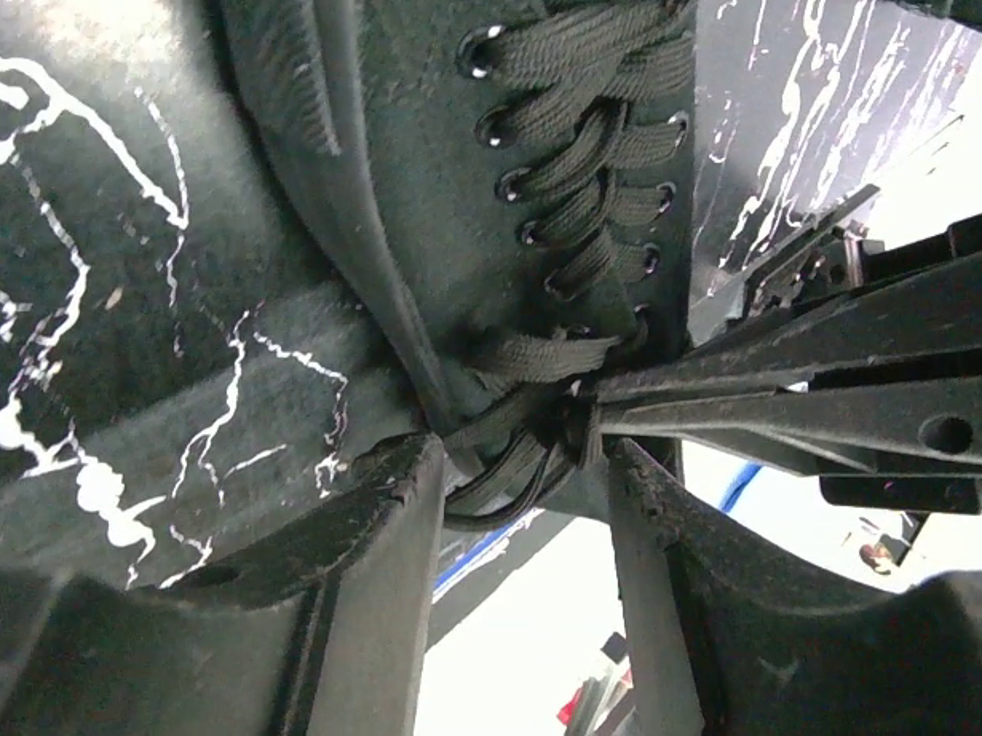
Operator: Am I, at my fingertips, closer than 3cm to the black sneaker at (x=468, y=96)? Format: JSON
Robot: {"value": false}
